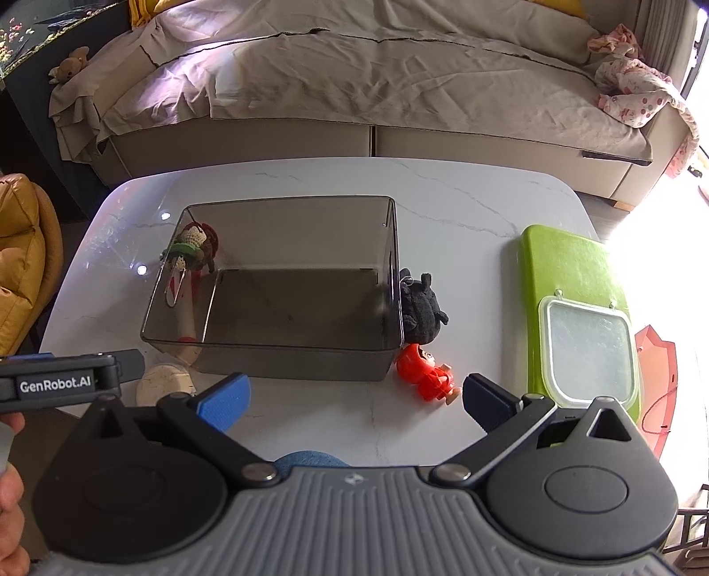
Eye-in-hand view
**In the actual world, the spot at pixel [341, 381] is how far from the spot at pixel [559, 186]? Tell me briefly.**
Approximately 0.665 m.

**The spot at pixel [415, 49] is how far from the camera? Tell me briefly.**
Roughly 0.942 m.

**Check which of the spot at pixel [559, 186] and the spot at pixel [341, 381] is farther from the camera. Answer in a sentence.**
The more distant is the spot at pixel [559, 186].

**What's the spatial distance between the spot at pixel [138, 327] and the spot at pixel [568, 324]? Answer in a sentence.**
I'd say 0.719 m.

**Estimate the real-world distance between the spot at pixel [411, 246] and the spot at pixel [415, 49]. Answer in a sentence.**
I'd say 0.934 m.

